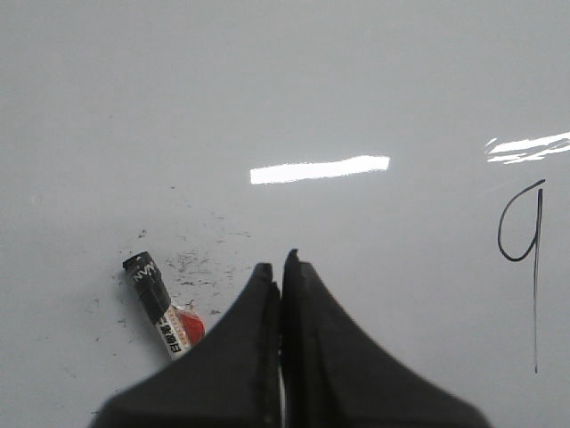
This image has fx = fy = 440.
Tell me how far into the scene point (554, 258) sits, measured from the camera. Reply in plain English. Its depth is about 37.9cm.
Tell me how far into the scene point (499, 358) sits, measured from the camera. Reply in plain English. Its depth is about 37.0cm.
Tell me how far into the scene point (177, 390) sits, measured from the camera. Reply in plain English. Its depth is about 6.0cm.
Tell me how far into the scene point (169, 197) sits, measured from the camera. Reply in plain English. Its depth is about 34.0cm.
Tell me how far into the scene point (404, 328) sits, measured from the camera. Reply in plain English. Its depth is about 36.2cm.
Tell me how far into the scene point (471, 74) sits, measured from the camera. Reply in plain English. Its depth is about 37.6cm.
